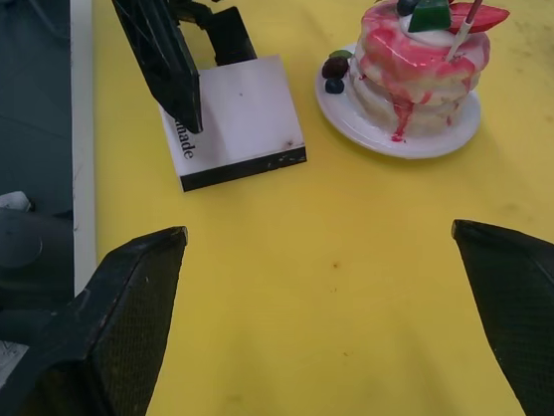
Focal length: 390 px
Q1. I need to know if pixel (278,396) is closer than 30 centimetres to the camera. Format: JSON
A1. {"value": true}

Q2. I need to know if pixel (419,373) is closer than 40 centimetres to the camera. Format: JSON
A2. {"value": true}

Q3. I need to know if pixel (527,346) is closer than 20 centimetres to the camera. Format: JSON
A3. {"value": true}

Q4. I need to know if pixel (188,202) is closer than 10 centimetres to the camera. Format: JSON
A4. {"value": false}

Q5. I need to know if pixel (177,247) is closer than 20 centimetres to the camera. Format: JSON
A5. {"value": true}

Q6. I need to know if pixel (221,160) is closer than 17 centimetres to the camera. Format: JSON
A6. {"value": false}

